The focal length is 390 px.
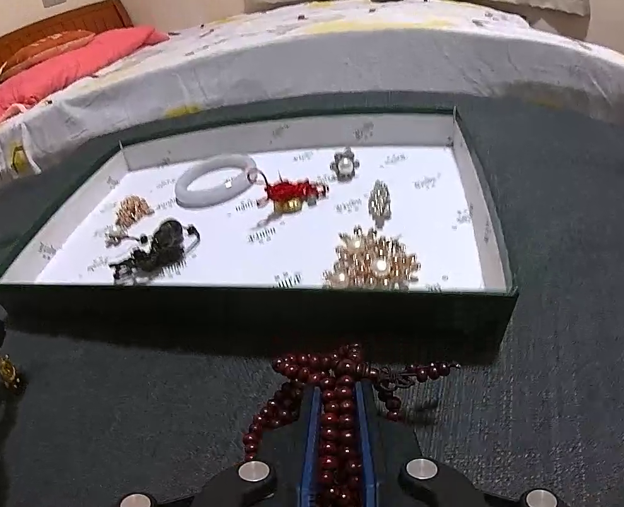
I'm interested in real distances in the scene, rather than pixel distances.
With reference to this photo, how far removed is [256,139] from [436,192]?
0.169 m

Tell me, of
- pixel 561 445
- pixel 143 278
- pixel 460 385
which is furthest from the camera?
pixel 143 278

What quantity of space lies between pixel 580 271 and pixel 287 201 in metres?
0.186

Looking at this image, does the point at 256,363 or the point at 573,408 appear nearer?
the point at 573,408

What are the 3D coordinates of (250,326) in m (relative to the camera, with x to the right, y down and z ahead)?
(-0.027, 0.032, 0.169)

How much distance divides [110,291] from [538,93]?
559 millimetres

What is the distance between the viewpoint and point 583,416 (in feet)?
0.387

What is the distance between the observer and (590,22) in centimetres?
129.1

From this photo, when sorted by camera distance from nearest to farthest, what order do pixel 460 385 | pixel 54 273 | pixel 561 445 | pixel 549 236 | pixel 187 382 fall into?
pixel 561 445
pixel 460 385
pixel 187 382
pixel 549 236
pixel 54 273

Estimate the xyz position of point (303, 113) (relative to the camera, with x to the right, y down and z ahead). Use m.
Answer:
(-0.008, -0.120, 0.318)

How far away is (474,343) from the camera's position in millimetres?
151

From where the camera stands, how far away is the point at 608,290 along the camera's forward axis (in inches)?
6.45

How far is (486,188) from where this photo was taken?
193 mm

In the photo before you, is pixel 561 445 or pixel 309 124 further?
pixel 309 124

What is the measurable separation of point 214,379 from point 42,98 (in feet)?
4.300

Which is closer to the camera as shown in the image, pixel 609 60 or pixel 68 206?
pixel 68 206

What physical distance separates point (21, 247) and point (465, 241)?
12.59 inches

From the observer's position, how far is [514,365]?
145 millimetres

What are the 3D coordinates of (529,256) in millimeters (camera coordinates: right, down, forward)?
(121, -1, 194)

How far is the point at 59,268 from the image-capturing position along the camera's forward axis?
0.260 m

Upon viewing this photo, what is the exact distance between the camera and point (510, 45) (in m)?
0.434

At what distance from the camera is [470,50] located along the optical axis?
0.456m

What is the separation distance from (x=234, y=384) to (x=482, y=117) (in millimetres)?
381
